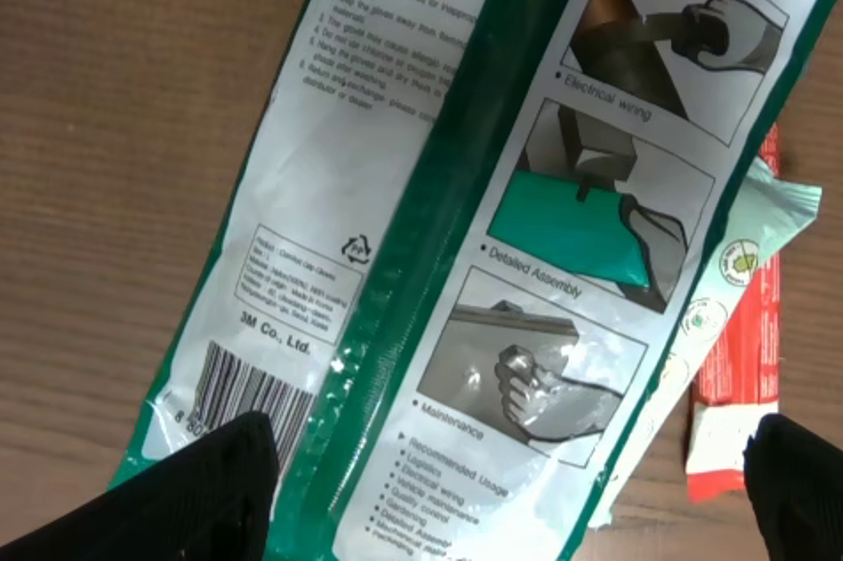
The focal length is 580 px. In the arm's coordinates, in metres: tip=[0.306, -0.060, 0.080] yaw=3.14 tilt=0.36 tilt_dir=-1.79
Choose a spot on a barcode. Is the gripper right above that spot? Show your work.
Barcode: at (238, 390)
Going straight down, the gripper lands at: (486, 348)
Error right in the image ≈ -0.070 m
Error up in the image ≈ -0.016 m
Image right, in the arm's axes = (cos(yaw), sin(yaw)) = (cos(3.14), sin(3.14)) = (-1.000, 0.002)
Image up, in the arm's axes = (-sin(yaw), cos(yaw)) = (-0.002, -1.000)
Move = error right × image right + error up × image up = -0.070 × (-1.000, 0.002) + (-0.016) × (-0.002, -1.000) = (0.070, 0.016) m
New position = tip + move = (0.306, -0.060) + (0.070, 0.016) = (0.376, -0.044) m
Distance to move = √(0.070² + 0.016²) = 0.072 m
Lined up (within 0.02 m)? 0.072 ≥ 0.02, so no
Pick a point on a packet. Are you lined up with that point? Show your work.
Packet: at (383, 287)
Going straight down, the gripper lands at: (486, 348)
Error right in the image ≈ -0.027 m
Error up in the image ≈ 0.016 m
Image right, in the arm's axes = (cos(yaw), sin(yaw)) = (cos(3.14), sin(3.14)) = (-1.000, 0.002)
Image up, in the arm's axes = (-sin(yaw), cos(yaw)) = (-0.002, -1.000)
Move = error right × image right + error up × image up = -0.027 × (-1.000, 0.002) + 0.016 × (-0.002, -1.000) = (0.027, -0.016) m
New position = tip + move = (0.306, -0.060) + (0.027, -0.016) = (0.333, -0.076) m
Distance to move = √(0.027² + (-0.016)²) = 0.031 m
Lined up (within 0.02 m)? 0.031 ≥ 0.02, so no
